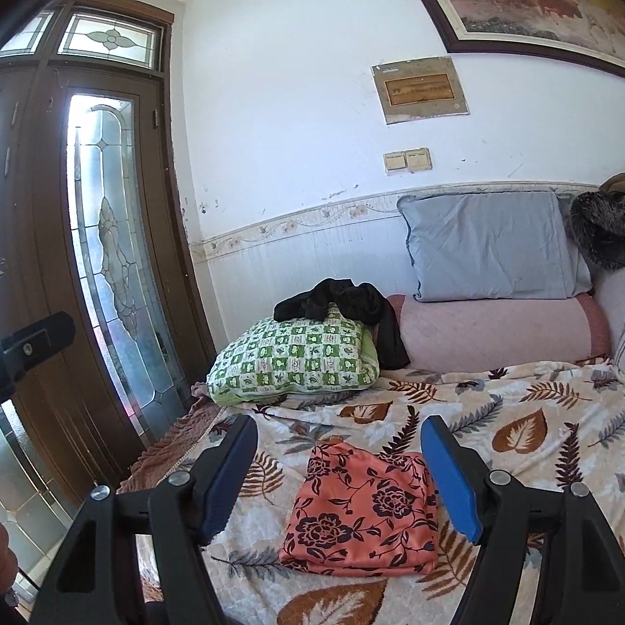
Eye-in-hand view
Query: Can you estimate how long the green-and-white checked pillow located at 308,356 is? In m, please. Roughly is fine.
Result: 0.51 meters
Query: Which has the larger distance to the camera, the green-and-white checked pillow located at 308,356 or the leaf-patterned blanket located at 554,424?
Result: the green-and-white checked pillow
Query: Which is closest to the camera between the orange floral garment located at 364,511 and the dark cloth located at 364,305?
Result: the orange floral garment
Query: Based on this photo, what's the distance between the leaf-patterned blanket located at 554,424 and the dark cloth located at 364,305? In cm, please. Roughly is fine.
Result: 65 centimeters
